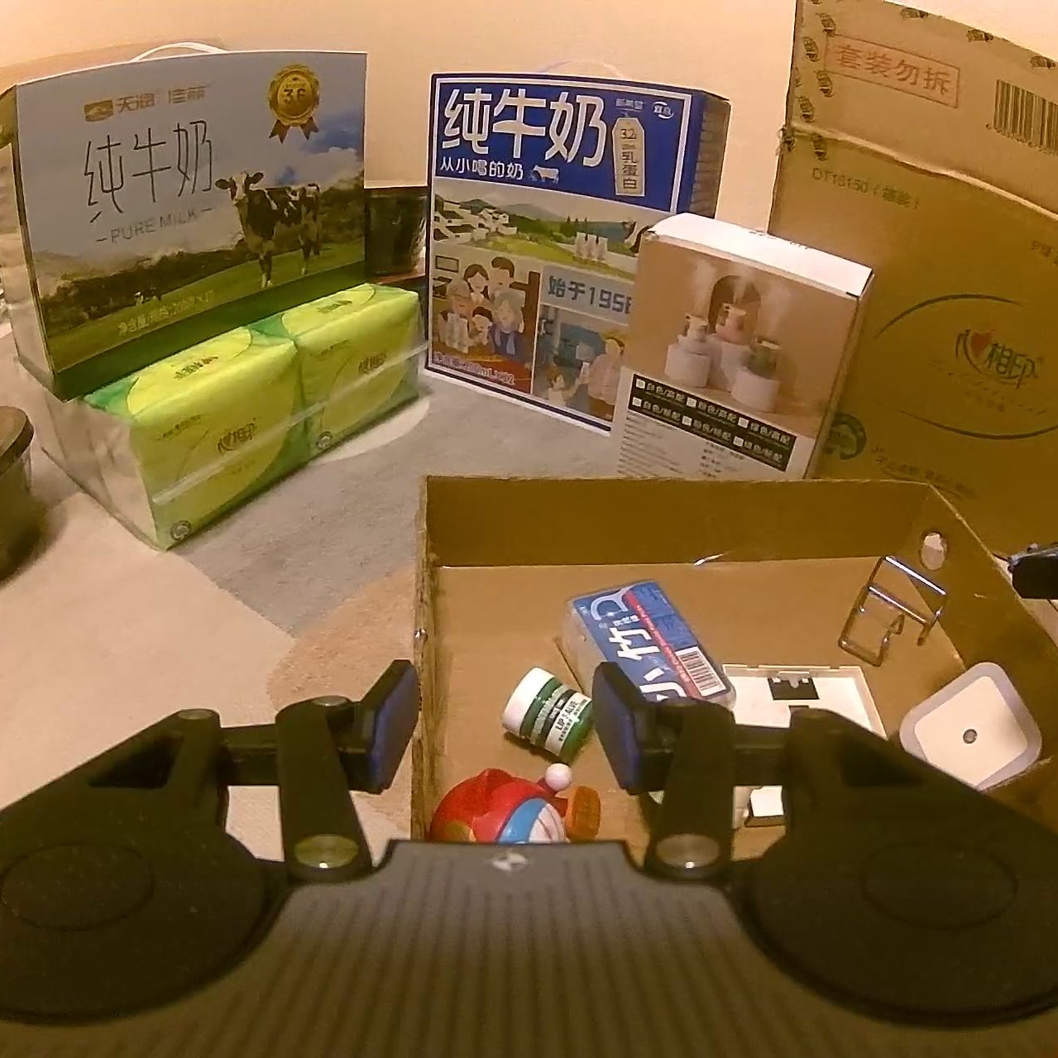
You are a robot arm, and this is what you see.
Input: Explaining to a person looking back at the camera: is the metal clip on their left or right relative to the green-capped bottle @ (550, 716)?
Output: left
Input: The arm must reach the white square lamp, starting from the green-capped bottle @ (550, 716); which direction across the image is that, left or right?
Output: right
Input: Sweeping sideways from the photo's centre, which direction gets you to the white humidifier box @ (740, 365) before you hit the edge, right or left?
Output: right
